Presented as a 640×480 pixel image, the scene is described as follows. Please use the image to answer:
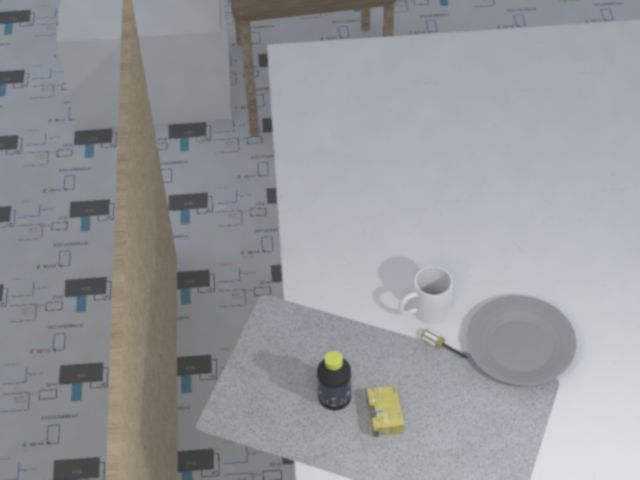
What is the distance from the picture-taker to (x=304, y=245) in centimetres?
260.4

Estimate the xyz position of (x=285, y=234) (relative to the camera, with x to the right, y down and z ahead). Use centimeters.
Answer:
(-6.7, -1.1, 262.2)

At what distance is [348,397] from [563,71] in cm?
95.7

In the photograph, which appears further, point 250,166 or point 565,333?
point 250,166

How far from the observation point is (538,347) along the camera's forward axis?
2.434m

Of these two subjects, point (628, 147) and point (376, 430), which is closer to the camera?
point (376, 430)

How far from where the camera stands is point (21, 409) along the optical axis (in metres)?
3.252

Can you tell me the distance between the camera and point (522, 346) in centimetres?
243.7

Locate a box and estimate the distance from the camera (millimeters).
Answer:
[385,411], 2326 millimeters

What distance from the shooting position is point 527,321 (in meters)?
2.471

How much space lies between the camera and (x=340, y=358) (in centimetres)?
229.0

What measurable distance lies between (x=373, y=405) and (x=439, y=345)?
0.600ft

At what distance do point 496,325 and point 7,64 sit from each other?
2.111 m

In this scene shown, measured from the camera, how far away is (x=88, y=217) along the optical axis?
11.913 ft

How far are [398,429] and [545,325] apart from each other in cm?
35.5

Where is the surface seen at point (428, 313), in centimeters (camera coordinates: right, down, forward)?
(19.8, 13.4, 245.3)

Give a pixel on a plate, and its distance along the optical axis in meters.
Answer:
[521, 340], 2.445 meters

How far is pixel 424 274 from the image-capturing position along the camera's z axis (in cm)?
246.2

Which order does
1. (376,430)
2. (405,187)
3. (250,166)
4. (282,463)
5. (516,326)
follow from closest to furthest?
(376,430), (516,326), (405,187), (282,463), (250,166)
